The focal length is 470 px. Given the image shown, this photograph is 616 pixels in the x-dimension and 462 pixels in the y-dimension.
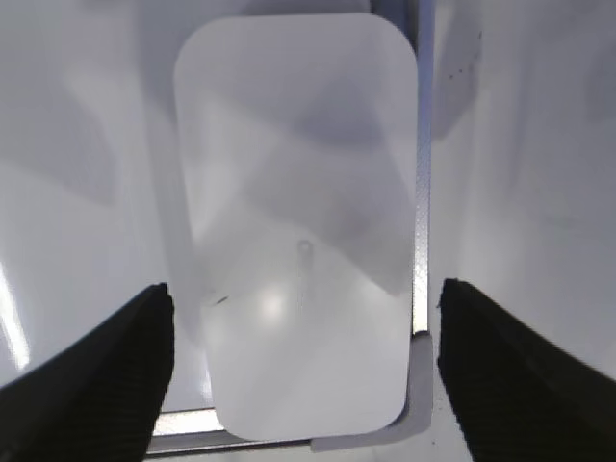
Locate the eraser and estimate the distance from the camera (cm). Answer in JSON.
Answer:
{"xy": [299, 232], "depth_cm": 13.6}

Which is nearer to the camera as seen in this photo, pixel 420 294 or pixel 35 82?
pixel 35 82

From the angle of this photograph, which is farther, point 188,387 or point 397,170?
point 188,387

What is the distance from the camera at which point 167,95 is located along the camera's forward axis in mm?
152

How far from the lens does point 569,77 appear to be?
6.33 inches

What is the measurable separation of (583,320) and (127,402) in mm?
183

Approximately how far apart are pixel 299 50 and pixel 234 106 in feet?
0.074

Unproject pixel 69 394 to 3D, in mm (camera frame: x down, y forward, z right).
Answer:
(28, 73, -37)

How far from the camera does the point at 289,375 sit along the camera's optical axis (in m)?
0.152

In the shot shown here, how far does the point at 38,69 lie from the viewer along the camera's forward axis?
0.483 ft

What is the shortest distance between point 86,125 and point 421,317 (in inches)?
5.33

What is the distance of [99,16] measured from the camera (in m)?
0.143

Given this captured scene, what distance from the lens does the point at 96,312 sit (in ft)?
0.584

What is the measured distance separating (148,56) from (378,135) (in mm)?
76

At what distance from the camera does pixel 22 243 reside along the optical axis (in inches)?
6.57

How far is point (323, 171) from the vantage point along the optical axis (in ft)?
0.432

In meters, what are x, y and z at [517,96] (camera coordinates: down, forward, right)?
(-0.040, 0.162, 0.070)

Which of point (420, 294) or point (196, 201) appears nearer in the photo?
point (196, 201)
